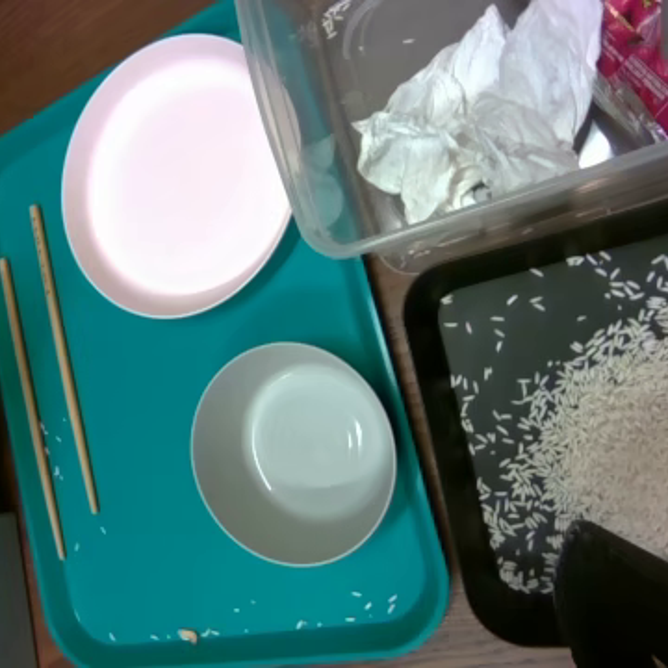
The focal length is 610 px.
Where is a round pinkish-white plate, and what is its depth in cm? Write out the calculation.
Pixel: (173, 197)
Opposite edges: (129, 57), (204, 310)
Apparent span = sqrt((204 - 129)^2 + (310 - 57)^2) = 264 px
True span: about 18.4 cm
Depth = focal length * true span / apparent span = 610 * 18.4 / 264 = 42.5 cm
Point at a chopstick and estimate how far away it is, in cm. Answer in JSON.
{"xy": [38, 219], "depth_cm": 46.7}
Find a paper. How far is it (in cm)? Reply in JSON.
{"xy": [475, 128], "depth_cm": 26.7}
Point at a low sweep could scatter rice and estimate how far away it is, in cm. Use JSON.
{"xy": [615, 429], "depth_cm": 29.0}
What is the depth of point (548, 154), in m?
0.254
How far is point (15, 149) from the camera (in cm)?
48.0
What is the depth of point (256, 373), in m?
0.364
